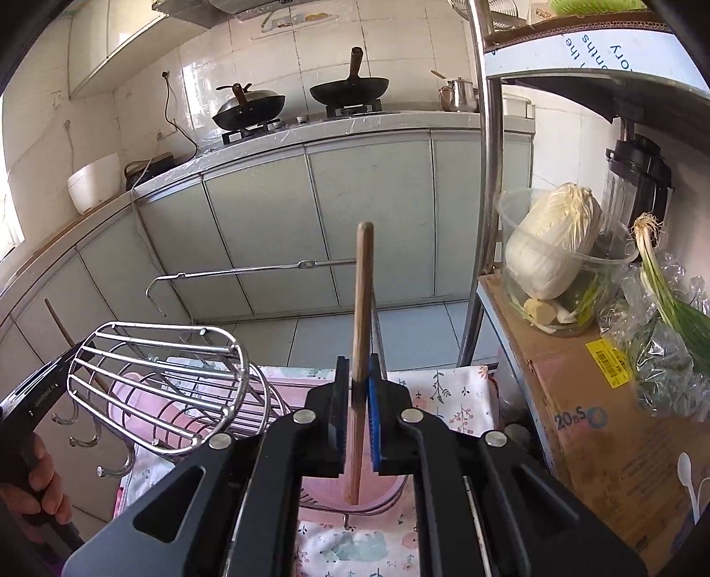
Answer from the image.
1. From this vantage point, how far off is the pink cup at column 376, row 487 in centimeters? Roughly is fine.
12 cm
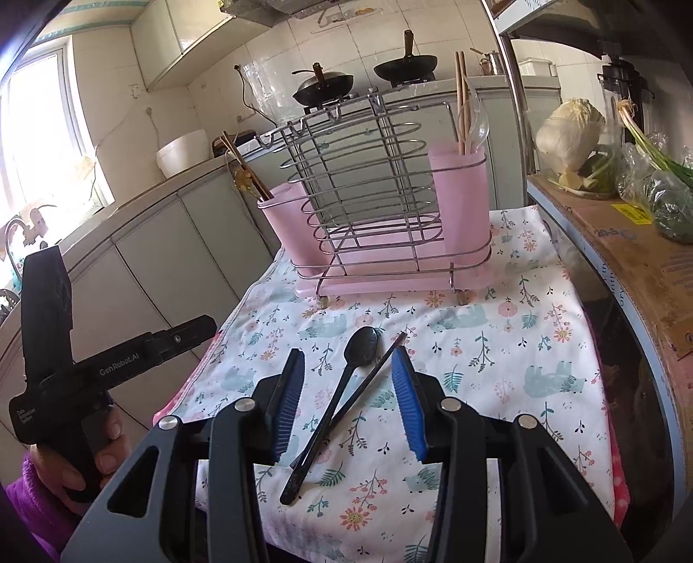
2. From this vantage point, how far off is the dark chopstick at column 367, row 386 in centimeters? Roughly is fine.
25 cm
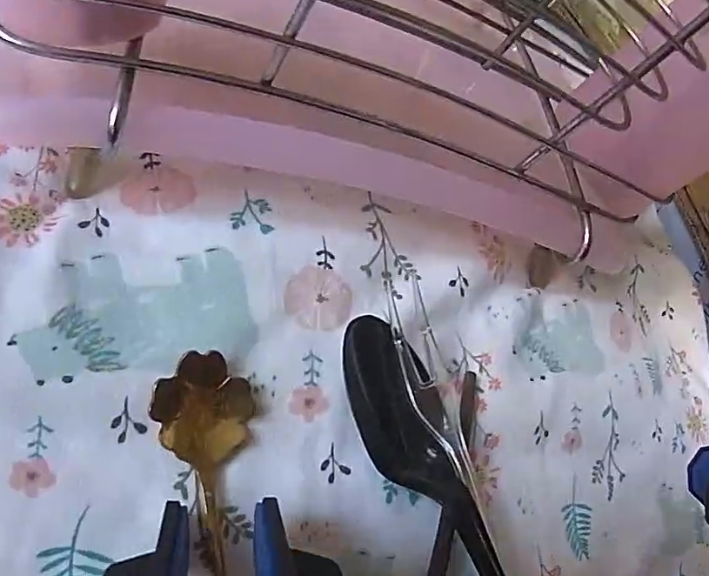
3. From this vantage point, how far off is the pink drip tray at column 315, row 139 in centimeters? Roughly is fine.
15 cm
